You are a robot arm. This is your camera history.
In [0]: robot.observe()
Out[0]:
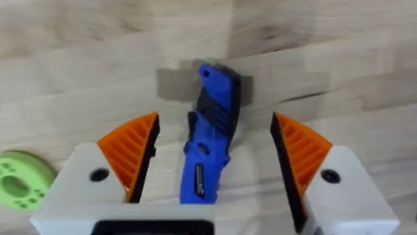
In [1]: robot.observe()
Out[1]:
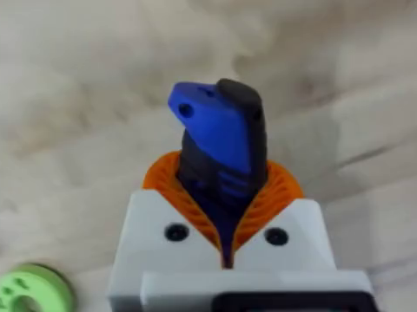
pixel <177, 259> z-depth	10.6 cm
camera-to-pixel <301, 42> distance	27.4 cm
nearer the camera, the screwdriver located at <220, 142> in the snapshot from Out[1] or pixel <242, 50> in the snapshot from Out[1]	The screwdriver located at <220, 142> in the snapshot from Out[1]
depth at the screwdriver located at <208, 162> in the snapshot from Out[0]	26.1 cm
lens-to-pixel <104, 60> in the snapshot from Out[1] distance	29.1 cm
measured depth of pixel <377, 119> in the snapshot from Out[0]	28.8 cm
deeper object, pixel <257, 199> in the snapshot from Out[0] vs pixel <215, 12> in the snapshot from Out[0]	Pixel <257, 199> in the snapshot from Out[0]
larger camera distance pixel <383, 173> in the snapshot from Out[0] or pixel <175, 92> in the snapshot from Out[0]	Pixel <383, 173> in the snapshot from Out[0]
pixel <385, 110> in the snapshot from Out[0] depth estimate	28.3 cm
